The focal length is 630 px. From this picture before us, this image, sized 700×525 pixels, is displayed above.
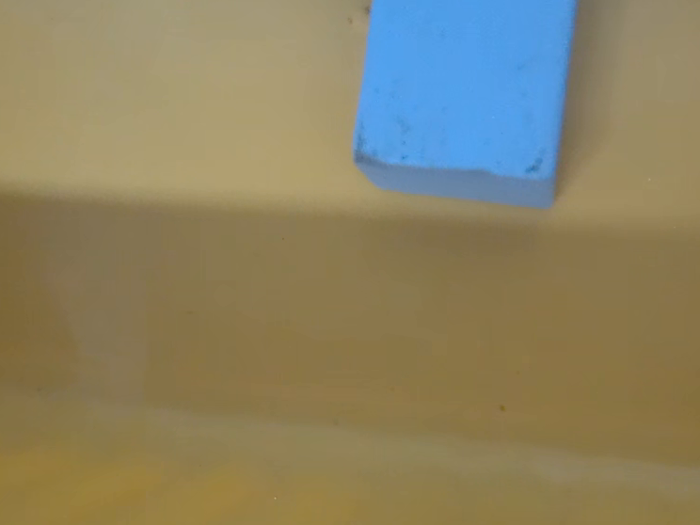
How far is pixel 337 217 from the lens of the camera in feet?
0.354

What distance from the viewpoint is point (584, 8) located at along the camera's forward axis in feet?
0.326

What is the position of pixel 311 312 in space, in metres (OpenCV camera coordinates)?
(-0.005, 0.008, 0.107)

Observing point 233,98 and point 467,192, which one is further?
point 233,98

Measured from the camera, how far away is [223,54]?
11.9 cm

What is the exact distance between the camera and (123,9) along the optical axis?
0.416 ft

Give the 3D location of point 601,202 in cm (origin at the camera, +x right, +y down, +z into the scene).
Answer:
(3.9, -0.9, 9.4)

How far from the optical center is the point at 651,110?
0.094m

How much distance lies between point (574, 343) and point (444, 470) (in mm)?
27

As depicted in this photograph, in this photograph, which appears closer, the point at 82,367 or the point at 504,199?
the point at 504,199

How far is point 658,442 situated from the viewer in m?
0.086

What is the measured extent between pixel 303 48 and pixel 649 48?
0.057 m

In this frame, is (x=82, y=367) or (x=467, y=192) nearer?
(x=467, y=192)

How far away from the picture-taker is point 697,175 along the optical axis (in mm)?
90

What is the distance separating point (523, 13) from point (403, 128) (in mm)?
22

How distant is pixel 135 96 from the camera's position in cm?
12.4

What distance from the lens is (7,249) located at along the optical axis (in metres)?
0.127

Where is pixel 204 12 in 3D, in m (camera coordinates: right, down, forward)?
(-0.024, -0.040, 0.121)

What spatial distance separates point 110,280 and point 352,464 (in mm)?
54

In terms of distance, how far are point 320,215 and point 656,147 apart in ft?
0.180
